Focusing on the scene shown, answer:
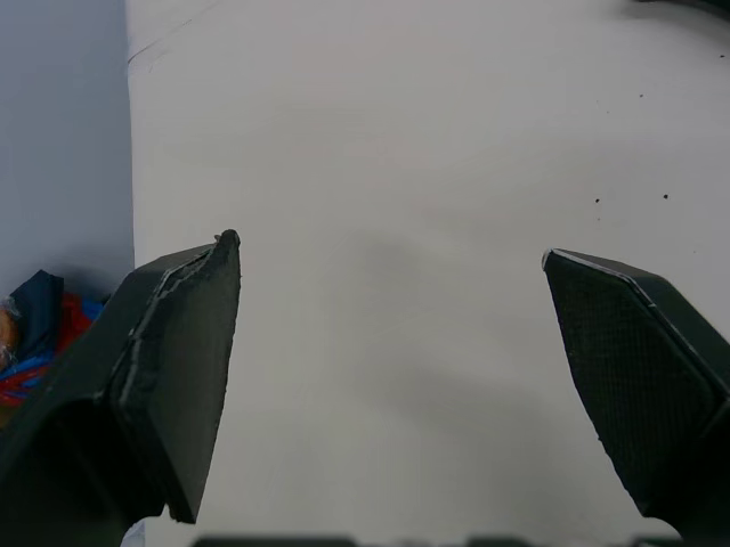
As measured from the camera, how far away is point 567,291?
0.091 metres

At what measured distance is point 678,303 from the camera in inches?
2.65

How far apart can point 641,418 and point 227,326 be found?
2.90 inches

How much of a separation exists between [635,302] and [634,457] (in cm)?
2.4

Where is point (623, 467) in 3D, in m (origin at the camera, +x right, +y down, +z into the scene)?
(0.042, 0.032, 0.071)

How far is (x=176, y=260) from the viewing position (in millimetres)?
78

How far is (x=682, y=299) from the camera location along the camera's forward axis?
6.8cm

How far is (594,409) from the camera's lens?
0.261 feet

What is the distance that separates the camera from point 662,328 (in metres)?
0.064

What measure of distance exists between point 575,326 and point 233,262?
70mm

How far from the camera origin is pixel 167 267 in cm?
7.4

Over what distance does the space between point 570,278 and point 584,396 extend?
0.074 ft

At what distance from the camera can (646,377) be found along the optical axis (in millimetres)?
66

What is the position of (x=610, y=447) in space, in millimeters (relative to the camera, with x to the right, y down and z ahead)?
(42, 30, 75)

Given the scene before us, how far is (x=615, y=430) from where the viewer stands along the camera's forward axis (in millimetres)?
73

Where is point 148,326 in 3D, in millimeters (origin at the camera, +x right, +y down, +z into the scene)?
(-29, 8, 60)
